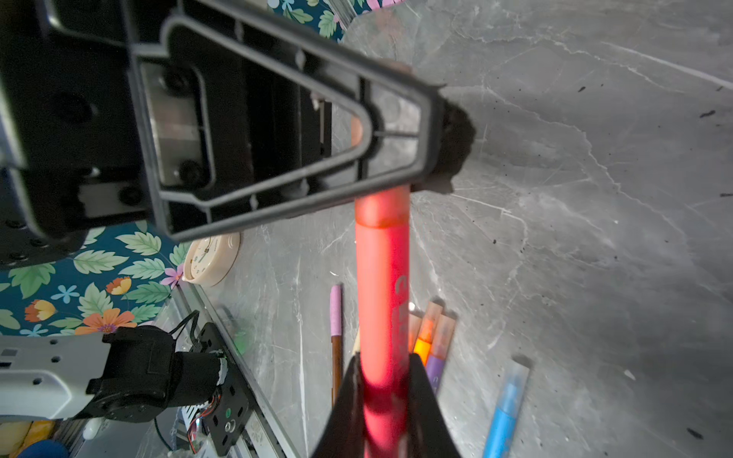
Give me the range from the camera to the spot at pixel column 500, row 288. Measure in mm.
242 mm
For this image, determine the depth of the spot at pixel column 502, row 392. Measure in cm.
21.0 cm
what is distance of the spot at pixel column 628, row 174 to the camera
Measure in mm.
224 mm
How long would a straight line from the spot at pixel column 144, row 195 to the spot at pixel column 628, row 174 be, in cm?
32.2 cm
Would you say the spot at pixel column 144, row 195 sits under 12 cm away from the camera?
Yes
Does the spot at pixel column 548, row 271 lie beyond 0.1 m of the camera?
Yes
